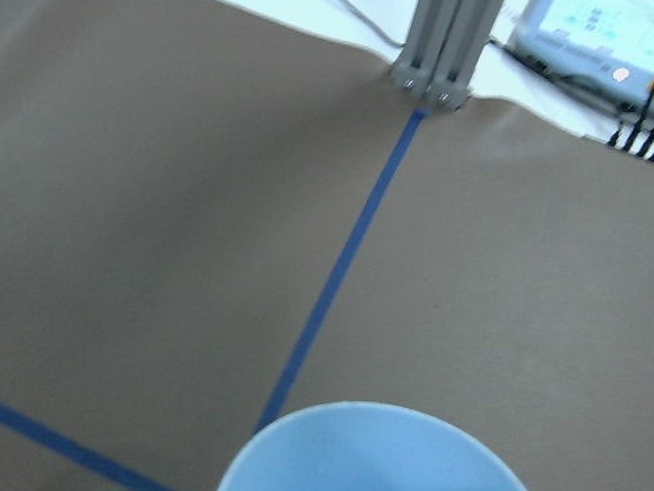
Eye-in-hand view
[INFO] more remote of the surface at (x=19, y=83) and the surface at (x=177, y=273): The surface at (x=19, y=83)
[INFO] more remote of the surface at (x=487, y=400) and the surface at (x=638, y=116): The surface at (x=638, y=116)
